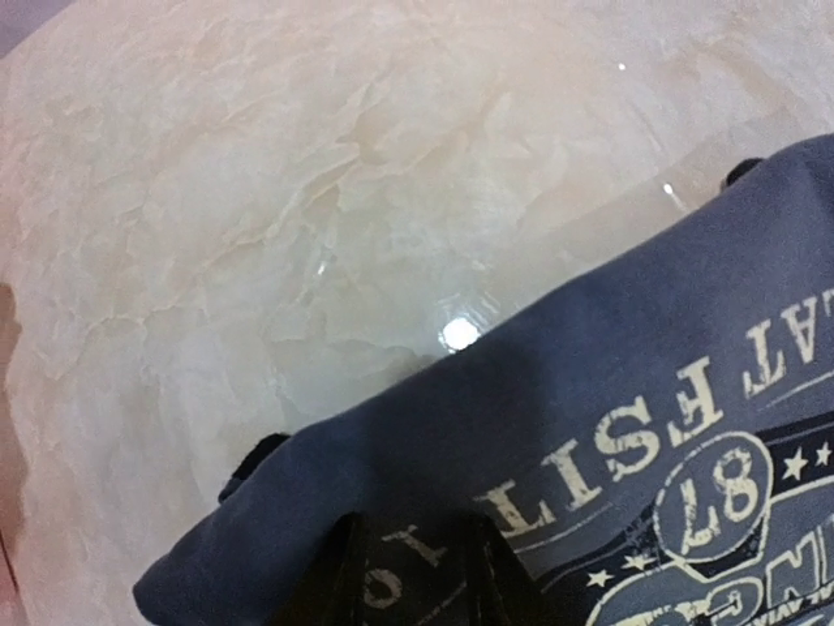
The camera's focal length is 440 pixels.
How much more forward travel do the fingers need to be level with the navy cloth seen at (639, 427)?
0.4 in.
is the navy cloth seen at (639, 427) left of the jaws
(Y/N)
N.
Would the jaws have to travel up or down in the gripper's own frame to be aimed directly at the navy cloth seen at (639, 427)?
Up.
